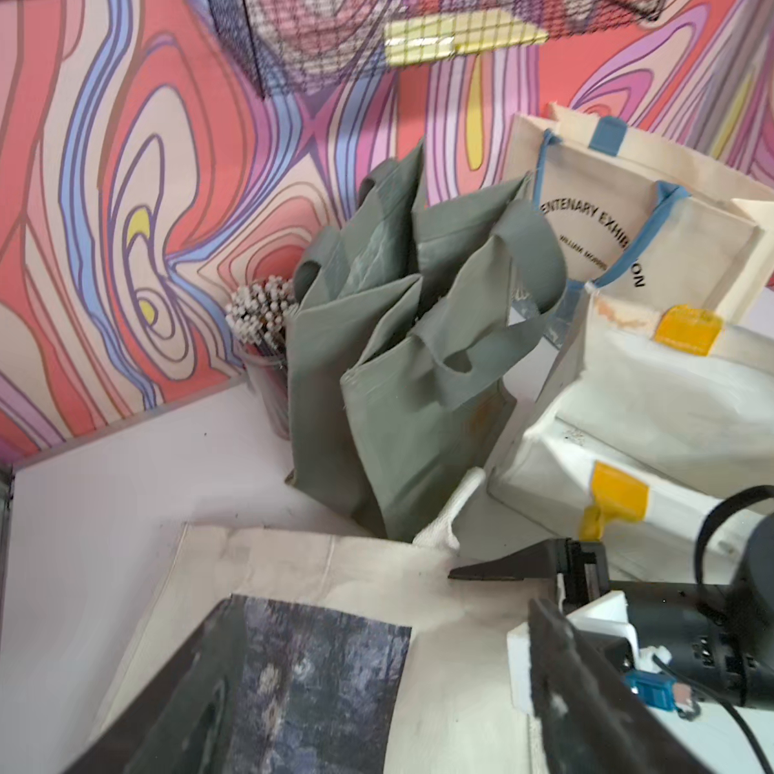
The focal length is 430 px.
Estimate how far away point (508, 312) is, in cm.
41.8
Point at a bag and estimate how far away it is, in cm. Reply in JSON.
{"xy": [405, 347], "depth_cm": 28.3}
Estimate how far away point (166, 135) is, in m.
0.442
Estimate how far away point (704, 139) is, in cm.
76.6
